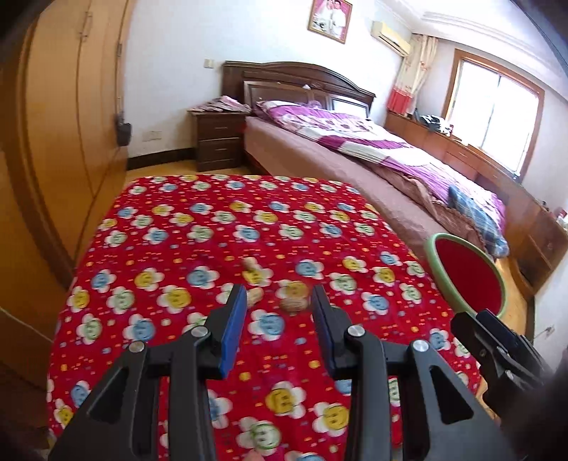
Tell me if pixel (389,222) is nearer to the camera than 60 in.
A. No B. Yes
B
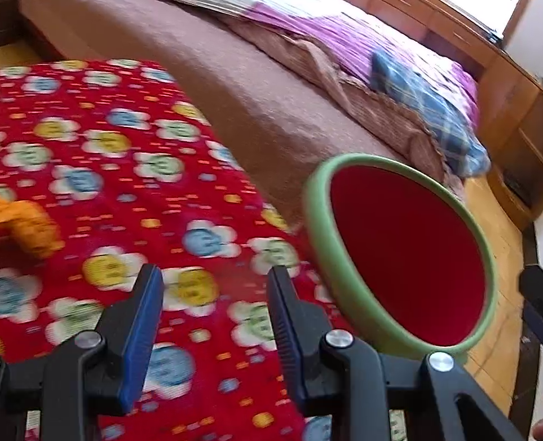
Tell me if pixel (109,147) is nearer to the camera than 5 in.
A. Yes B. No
B
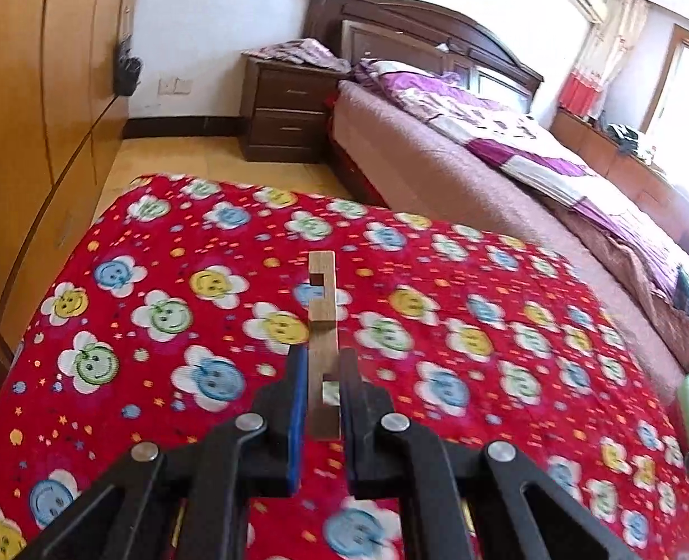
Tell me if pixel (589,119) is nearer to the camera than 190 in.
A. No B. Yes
B
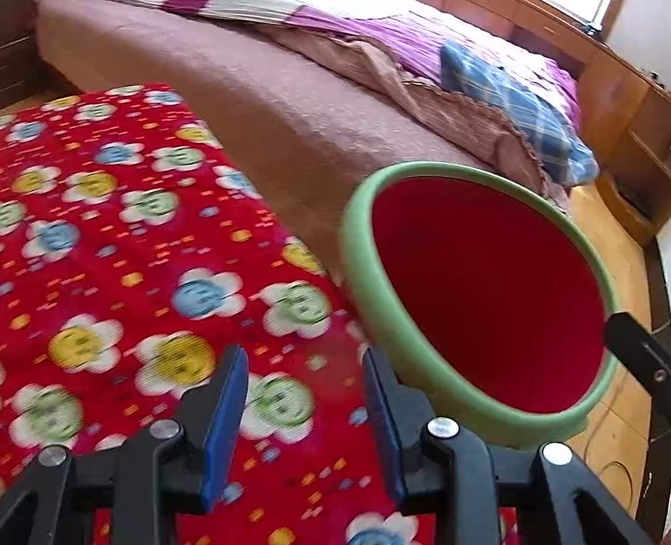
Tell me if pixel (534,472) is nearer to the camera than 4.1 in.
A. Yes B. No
A
